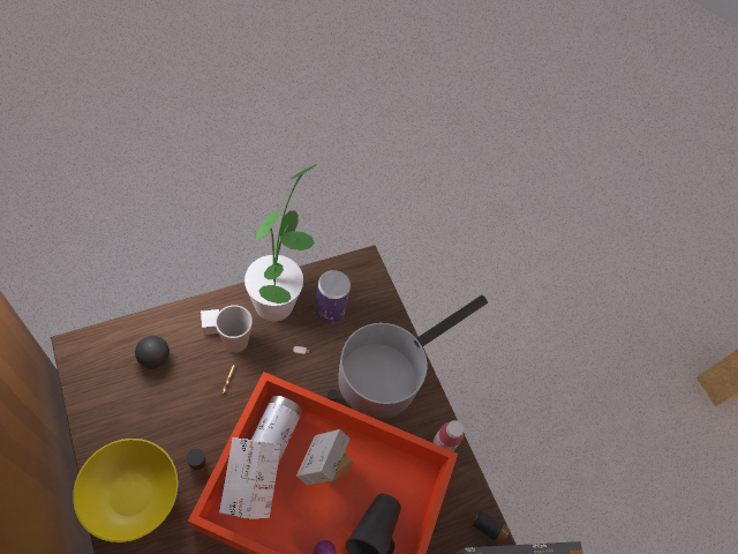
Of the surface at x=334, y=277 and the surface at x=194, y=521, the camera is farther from the surface at x=334, y=277.
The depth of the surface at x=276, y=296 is 1.27 m.
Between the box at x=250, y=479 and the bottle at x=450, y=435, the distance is 0.38 m.
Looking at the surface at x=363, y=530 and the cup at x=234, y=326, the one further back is the cup at x=234, y=326.
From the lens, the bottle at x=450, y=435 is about 1.28 m away.
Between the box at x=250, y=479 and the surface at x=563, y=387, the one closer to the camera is the box at x=250, y=479.
